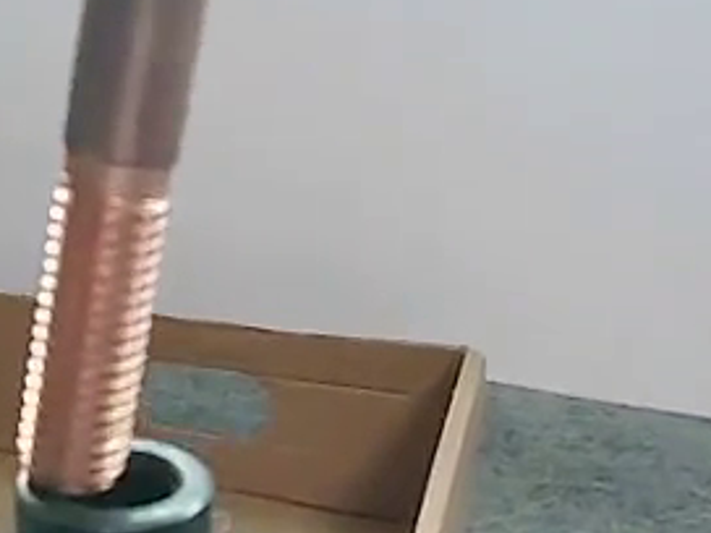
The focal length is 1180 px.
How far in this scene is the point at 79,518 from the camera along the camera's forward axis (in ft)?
0.31

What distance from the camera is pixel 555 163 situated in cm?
43.4

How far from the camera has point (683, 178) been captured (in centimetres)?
42.3

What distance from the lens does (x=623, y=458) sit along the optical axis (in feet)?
1.43

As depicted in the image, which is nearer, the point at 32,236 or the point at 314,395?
the point at 314,395

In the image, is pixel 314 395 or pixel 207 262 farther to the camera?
pixel 207 262

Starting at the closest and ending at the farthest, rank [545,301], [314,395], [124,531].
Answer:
1. [124,531]
2. [314,395]
3. [545,301]

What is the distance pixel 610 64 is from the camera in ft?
1.36

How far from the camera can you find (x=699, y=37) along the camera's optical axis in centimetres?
40.4

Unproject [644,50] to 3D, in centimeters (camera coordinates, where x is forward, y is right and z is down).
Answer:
(41.0, 9.3, -7.0)

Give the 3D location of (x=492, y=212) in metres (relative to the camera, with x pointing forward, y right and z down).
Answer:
(0.447, 0.050, -0.019)

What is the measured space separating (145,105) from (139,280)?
14mm

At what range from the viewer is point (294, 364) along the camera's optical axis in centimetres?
37.7

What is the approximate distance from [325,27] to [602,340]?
15.4 cm

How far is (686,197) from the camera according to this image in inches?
16.75

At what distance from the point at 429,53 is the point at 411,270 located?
0.274 feet

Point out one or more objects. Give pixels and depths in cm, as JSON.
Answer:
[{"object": "bolt", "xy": [84, 330], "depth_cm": 9.3}]

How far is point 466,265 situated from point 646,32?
0.10 m
